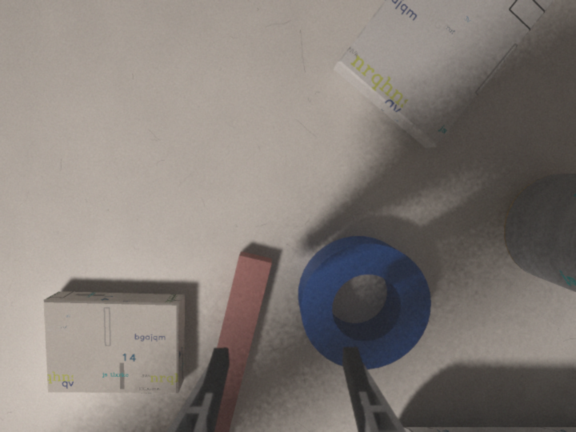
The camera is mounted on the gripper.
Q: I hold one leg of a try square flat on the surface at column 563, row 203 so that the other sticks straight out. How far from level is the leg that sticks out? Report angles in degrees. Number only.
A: 0
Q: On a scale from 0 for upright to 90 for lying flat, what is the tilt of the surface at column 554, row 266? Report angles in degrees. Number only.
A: 0
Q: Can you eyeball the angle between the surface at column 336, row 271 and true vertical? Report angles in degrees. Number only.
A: 90
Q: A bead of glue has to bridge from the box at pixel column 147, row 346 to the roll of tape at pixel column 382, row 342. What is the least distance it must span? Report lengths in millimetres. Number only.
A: 57
